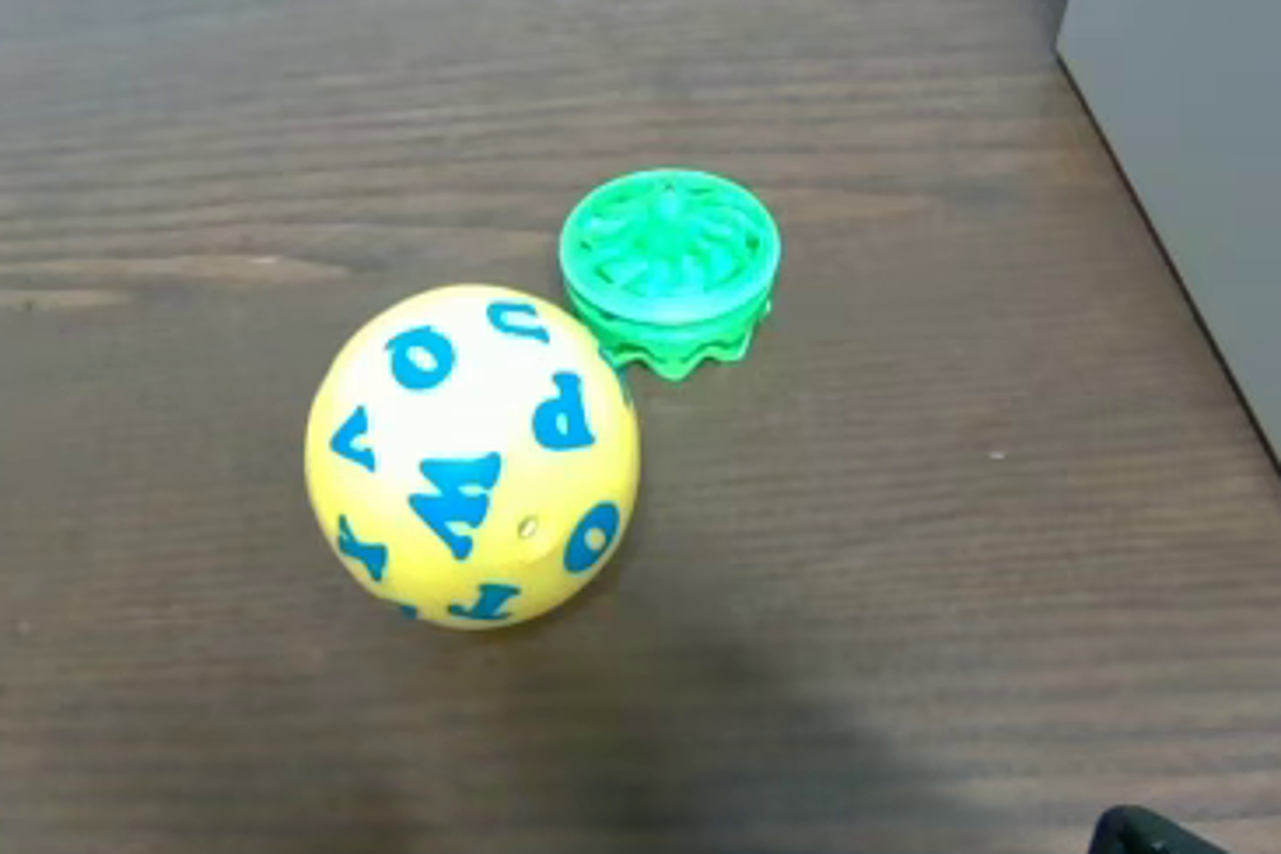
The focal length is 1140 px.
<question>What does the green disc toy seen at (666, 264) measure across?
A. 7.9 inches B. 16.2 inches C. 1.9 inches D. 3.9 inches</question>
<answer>C. 1.9 inches</answer>
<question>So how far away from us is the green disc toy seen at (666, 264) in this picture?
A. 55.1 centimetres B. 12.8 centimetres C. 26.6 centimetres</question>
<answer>C. 26.6 centimetres</answer>
